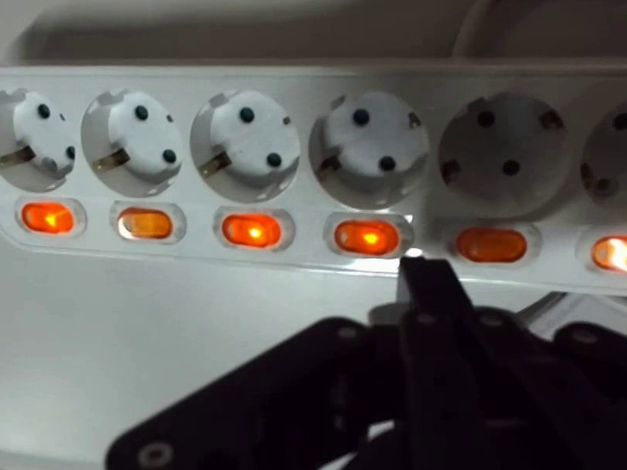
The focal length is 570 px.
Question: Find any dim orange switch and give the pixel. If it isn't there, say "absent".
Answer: <491, 246>

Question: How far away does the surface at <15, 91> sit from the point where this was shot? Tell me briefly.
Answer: 0.210 m or so.

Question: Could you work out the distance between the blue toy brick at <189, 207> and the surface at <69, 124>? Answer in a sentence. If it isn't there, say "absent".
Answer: absent

